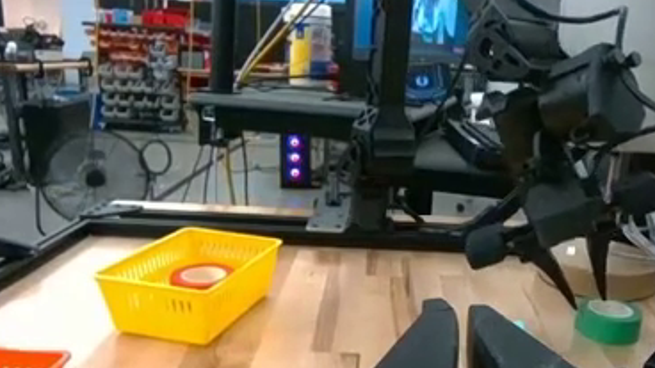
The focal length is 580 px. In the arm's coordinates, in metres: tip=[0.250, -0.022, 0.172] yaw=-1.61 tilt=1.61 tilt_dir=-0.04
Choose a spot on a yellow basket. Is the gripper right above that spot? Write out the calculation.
Yellow basket: pixel (157, 310)
Where the gripper would land: below the picture
Error right in the picture ≈ -0.207 m
Error up in the picture ≈ 0.329 m
Picture right, in the arm's axes = (cos(yaw), sin(yaw)) = (cos(-1.61), sin(-1.61)) = (-0.039, -0.999)
Picture up, in the arm's axes = (-sin(yaw), cos(yaw)) = (0.999, -0.039)
Move = error right · picture right + error up · picture up = -0.207 · (-0.039, -0.999) + 0.329 · (0.999, -0.039) = (0.337, 0.194) m
Target = tip + move = (0.250, -0.022) + (0.337, 0.194) = (0.587, 0.172) m
Length of the move = √(0.337² + 0.194²) = 0.389 m
Lined up (within 0.02 m)? 0.389 ≥ 0.02, so no
